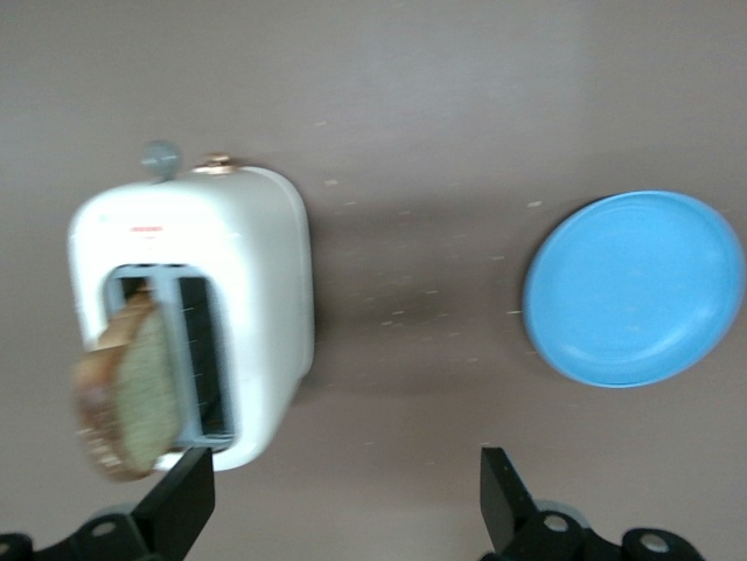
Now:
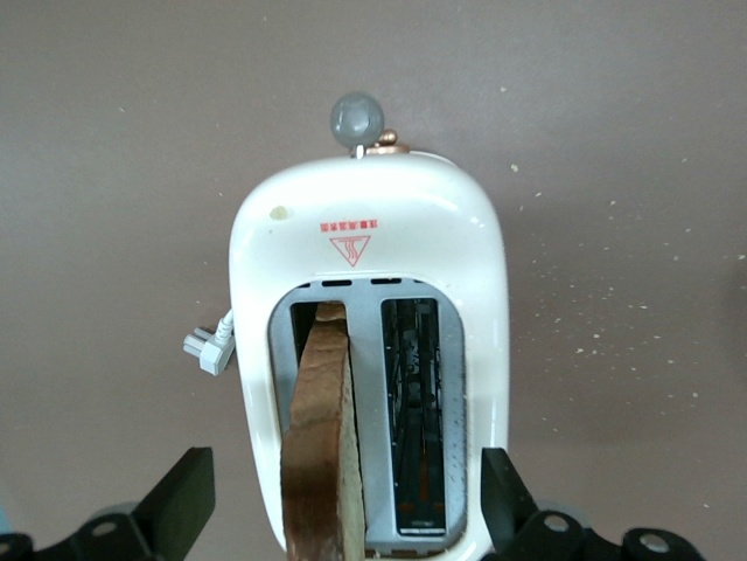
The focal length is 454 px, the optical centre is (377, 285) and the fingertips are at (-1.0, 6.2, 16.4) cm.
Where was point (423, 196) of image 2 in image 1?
[194, 212]
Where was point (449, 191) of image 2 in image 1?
[214, 209]
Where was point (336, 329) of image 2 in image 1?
[148, 295]
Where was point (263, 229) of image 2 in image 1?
[89, 228]
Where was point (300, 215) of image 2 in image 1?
[112, 221]
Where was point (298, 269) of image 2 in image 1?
[114, 255]
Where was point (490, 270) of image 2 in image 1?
[245, 262]
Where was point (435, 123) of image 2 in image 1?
[270, 145]
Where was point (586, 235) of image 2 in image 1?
[388, 236]
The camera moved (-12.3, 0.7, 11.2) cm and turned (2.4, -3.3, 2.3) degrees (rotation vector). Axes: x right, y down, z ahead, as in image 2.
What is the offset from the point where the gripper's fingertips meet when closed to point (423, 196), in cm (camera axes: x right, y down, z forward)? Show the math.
Same point in image 1: (194, 212)
Lens distortion: small
Corrected for the turn = (194, 212) rotated by (-2.4, 3.3, -2.3) degrees = (222, 239)
Disparity in x = 222 - 423 = -201 px
Pixels from centre = 222 - 377 = -155 px
Depth = (focal length * move right - pixels from centre * move ahead) / disparity = (454 * (-12.3) - (-155) * 11.2) / (-201) = (-5584.2 - (-1736)) / (-201) = -3848.2 / (-201) = 19.1 cm
Right of the camera = (x - centre x) * depth / focal length = (423 - 377) * 19.1 / 454 = 1.9 cm
Down from the camera = (y - centre y) * depth / focal length = (196 - 285) * 19.1 / 454 = -3.7 cm
Offset = (right, down, depth) - fingertips = (1.9, -3.7, 19.1) - (-1.0, 6.2, 16.4) = (2.9, -9.9, 2.7) cm
Is that point where the fingertips would close? no
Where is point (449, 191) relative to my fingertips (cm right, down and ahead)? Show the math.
Same point in image 1: (214, 209)
Lens distortion: small
Corrected for the turn = (214, 209) rotated by (-2.4, 3.3, -2.3) degrees = (241, 236)
Disparity in x = 241 - 449 = -208 px
Pixels from centre = 241 - 377 = -136 px
Depth = (focal length * move right - pixels from centre * move ahead) / disparity = (454 * (-12.3) - (-136) * 11.2) / (-208) = (-5584.2 - (-1523.2)) / (-208) = -4061 / (-208) = 19.5 cm
Right of the camera = (x - centre x) * depth / focal length = (449 - 377) * 19.5 / 454 = 3.1 cm
Down from the camera = (y - centre y) * depth / focal length = (191 - 285) * 19.5 / 454 = -4.0 cm
Offset = (right, down, depth) - fingertips = (3.1, -4.0, 19.5) - (-1.0, 6.2, 16.4) = (4.1, -10.2, 3.1) cm
Is that point where the fingertips would close? no
